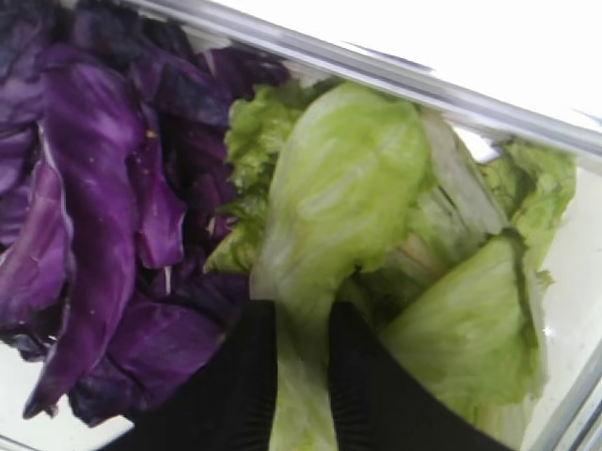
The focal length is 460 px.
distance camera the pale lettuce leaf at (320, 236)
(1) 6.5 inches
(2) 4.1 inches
(2) 4.1 inches
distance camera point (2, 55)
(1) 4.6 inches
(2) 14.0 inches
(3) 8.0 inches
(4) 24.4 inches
(1) 4.6 inches
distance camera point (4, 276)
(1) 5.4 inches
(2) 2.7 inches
(1) 5.4 inches
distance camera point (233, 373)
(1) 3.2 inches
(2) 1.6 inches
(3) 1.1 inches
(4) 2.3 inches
(1) 3.2 inches
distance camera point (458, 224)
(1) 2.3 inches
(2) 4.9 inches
(2) 4.9 inches
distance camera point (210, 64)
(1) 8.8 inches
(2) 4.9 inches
(2) 4.9 inches
